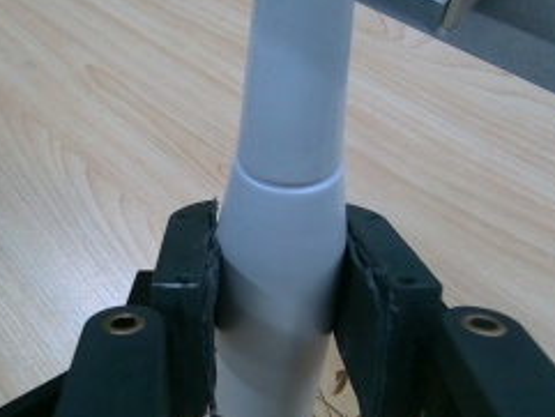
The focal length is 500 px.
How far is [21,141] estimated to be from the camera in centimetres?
27.3

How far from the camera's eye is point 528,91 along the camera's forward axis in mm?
331

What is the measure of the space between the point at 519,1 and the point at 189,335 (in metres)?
1.621

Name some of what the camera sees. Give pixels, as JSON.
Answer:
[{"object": "white tube", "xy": [293, 132]}]

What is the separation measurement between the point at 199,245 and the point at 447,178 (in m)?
0.226

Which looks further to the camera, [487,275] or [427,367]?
[487,275]

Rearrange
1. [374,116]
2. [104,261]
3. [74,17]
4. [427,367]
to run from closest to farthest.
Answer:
[427,367]
[104,261]
[374,116]
[74,17]

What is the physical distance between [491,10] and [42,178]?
1.433 meters

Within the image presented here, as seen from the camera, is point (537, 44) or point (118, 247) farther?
point (537, 44)

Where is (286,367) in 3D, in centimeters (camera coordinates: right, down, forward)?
(0.2, 3.0, 9.3)

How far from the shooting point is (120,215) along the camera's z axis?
249 mm

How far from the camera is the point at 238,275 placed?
89 millimetres

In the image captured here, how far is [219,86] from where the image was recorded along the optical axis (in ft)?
1.028

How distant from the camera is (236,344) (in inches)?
3.67

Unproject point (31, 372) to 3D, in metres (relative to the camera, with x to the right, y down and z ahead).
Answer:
(-0.104, 0.069, 0.201)

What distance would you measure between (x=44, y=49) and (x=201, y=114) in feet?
0.408

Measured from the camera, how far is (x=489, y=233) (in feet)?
0.867

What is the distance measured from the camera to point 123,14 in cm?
35.1
